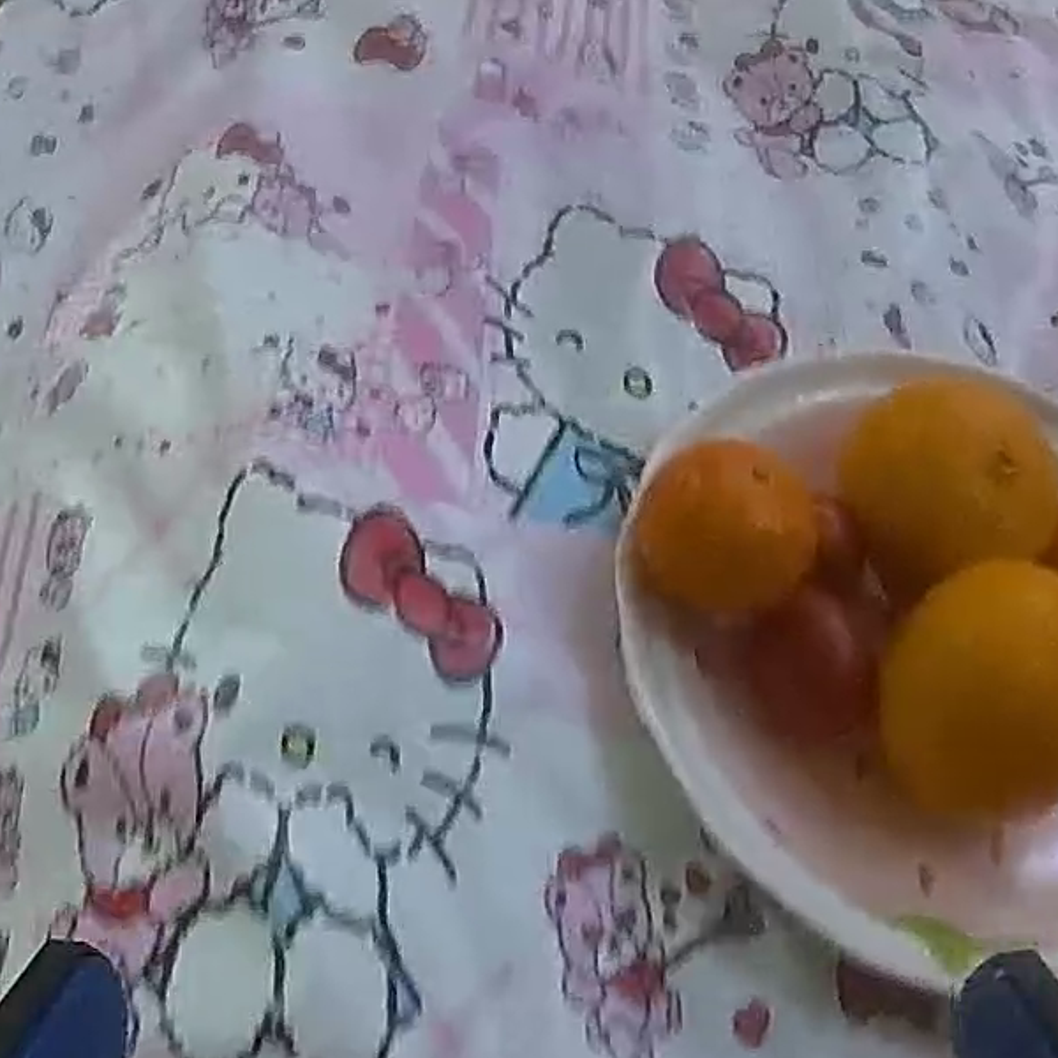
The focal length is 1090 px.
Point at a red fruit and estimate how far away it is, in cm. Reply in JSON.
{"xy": [810, 662], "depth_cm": 25.3}
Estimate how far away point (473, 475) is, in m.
0.280
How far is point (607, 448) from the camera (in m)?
0.300
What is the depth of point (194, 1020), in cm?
19.9
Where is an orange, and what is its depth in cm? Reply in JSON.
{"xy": [995, 709], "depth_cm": 22.5}
